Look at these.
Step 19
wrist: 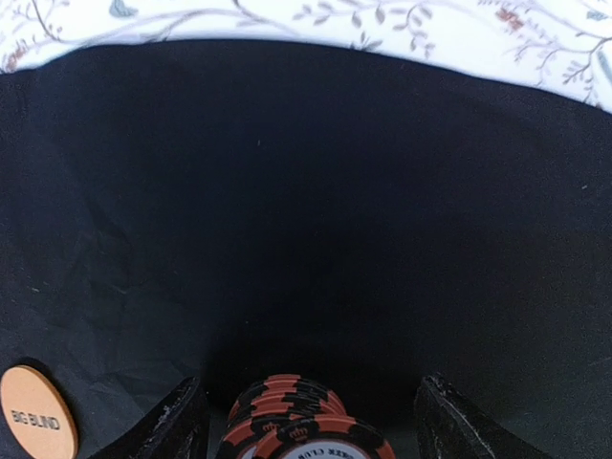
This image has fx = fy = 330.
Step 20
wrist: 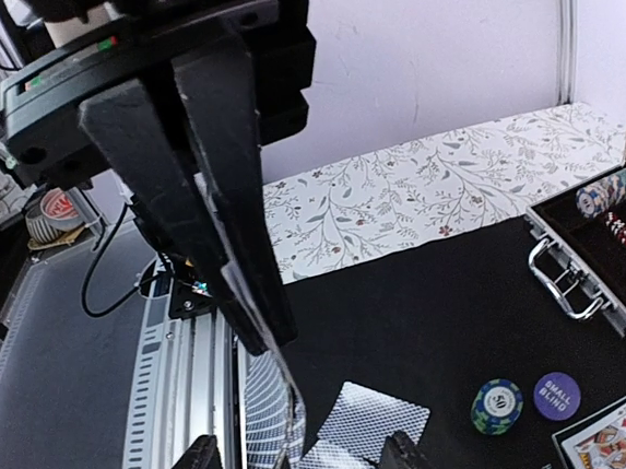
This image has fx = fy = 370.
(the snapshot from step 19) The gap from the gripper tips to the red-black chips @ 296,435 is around 2.7 centimetres.
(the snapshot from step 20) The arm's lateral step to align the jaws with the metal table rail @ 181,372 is 13.6 centimetres left.
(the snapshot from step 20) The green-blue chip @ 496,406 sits 23.4 centimetres from the gripper's fingertips.
